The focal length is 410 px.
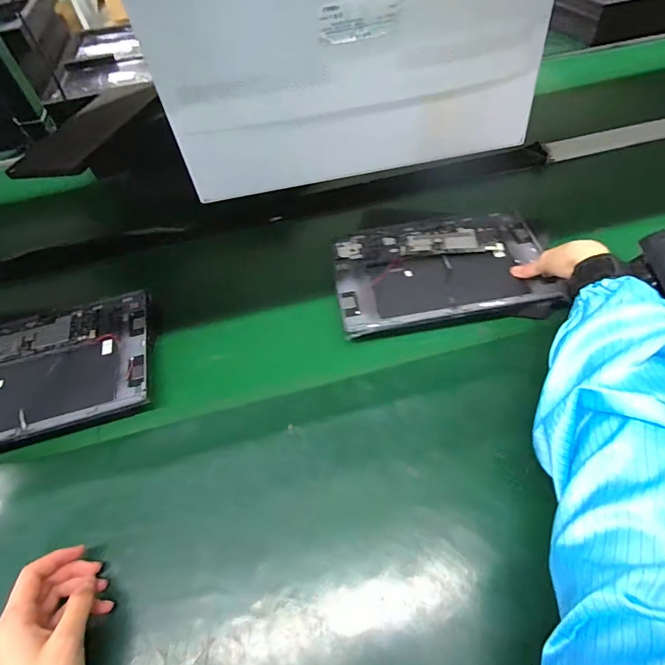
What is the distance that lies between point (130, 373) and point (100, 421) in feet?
0.189

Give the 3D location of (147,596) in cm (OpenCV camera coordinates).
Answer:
(-15.6, 22.3, 34.3)

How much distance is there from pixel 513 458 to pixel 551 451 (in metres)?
0.119

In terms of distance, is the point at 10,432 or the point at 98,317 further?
the point at 98,317

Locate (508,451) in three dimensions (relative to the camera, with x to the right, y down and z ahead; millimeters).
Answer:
(173, 117, 396)

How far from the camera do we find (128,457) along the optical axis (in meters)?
0.399

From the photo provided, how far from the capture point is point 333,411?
42.9 cm

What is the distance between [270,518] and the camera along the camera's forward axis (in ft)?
1.262

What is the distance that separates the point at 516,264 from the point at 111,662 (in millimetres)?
544

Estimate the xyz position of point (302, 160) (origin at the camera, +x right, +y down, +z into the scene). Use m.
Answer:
(-0.037, -0.219, 0.529)

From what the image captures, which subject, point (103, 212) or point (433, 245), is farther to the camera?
point (103, 212)

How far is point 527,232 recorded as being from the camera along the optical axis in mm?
517

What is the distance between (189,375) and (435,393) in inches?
10.58

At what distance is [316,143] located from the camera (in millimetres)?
521

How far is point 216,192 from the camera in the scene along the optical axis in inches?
21.00

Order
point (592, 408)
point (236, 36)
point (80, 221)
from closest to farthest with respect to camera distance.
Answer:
1. point (592, 408)
2. point (236, 36)
3. point (80, 221)

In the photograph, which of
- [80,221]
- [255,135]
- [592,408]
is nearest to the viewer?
[592,408]

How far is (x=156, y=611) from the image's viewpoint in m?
0.338

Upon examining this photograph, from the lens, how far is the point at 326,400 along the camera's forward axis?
43.3cm

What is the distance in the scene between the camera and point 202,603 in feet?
1.131

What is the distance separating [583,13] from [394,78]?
73.3 centimetres

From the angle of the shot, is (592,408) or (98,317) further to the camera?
(98,317)

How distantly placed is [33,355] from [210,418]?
233 millimetres
